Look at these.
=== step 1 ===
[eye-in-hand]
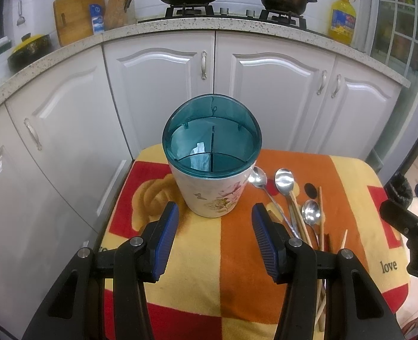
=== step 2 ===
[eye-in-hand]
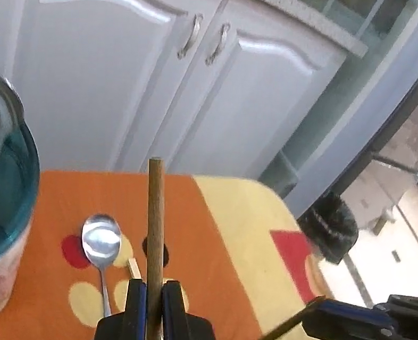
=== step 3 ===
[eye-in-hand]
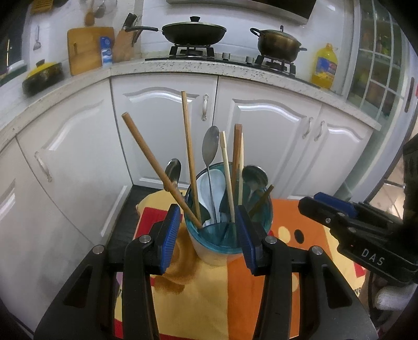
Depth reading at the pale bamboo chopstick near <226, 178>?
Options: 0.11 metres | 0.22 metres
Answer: 0.22 metres
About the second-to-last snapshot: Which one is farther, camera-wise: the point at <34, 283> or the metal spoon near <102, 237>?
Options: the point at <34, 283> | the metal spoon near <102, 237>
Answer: the metal spoon near <102, 237>
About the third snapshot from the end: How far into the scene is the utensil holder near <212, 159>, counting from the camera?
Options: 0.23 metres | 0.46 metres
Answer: 0.23 metres
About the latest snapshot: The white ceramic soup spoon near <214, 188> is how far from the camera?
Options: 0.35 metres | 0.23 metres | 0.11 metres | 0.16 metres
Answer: 0.23 metres
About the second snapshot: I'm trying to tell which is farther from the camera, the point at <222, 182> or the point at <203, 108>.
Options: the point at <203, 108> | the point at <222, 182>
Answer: the point at <203, 108>
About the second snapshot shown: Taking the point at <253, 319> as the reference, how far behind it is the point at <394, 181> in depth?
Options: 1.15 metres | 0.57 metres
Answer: 1.15 metres
